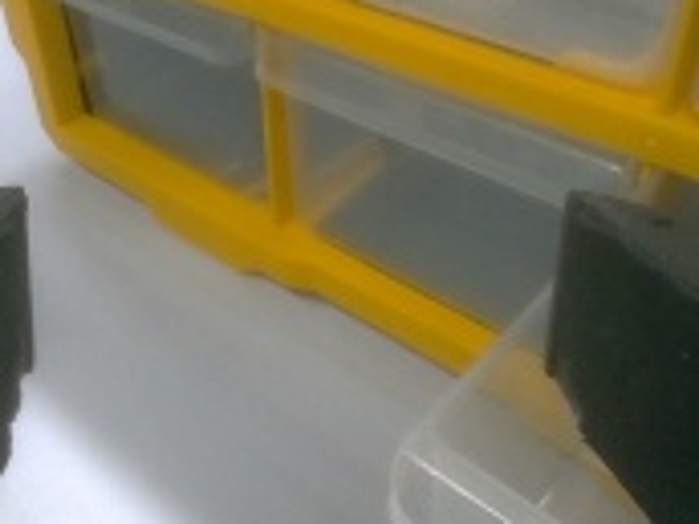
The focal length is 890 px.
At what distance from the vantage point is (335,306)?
328 millimetres

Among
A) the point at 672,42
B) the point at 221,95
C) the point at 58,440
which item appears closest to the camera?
the point at 672,42

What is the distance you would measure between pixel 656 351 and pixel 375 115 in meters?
0.17

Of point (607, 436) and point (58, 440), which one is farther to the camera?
point (58, 440)

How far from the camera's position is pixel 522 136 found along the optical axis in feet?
0.74

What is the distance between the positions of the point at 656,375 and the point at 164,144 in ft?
0.95

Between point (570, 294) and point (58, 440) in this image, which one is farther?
point (58, 440)

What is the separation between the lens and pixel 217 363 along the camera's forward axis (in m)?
0.31

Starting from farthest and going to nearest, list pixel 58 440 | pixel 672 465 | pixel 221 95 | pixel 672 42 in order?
pixel 221 95
pixel 58 440
pixel 672 42
pixel 672 465

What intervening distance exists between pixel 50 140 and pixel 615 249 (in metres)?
0.36

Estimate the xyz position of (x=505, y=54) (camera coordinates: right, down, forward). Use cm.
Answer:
(3.8, -5.2, 22.5)

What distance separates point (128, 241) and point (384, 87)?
0.498 feet

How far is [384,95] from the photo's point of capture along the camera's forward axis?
247mm

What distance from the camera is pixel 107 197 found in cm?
37.4

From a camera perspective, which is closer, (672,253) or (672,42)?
(672,253)

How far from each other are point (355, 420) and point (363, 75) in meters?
0.11

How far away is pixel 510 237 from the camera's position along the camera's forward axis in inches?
10.33

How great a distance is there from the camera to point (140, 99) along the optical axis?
34.8 centimetres

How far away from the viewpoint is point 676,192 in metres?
0.21

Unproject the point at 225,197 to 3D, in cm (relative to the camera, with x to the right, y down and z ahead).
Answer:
(-4.8, -2.5, 33.7)

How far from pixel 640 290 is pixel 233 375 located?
22.7 centimetres

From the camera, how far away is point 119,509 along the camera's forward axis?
266 mm

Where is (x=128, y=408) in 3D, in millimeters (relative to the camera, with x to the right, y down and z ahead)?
(-75, 49, 293)
